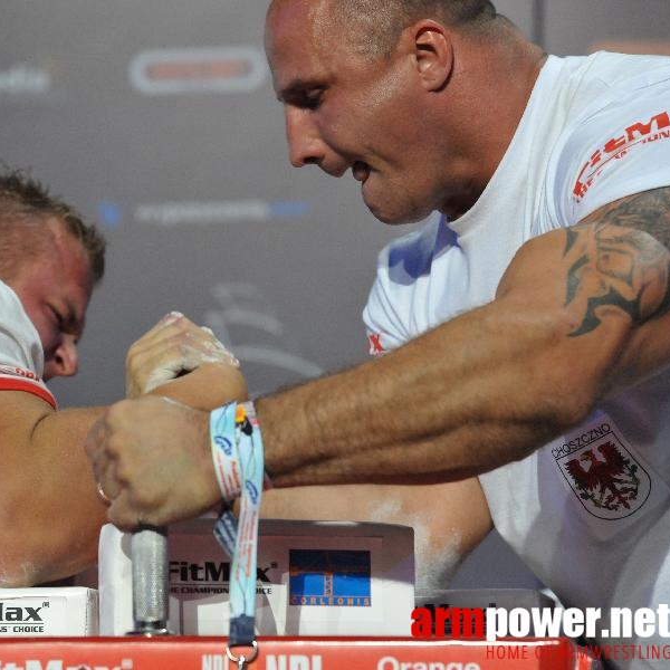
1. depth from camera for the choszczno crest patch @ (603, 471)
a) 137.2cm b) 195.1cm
b)
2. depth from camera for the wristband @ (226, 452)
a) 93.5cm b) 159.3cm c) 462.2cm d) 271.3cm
b)
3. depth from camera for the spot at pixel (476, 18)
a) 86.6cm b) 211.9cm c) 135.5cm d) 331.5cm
b)
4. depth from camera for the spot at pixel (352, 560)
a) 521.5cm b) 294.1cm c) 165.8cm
c)
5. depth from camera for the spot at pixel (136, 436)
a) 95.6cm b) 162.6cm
b)
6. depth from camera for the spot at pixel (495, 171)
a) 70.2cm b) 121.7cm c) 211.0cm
c)
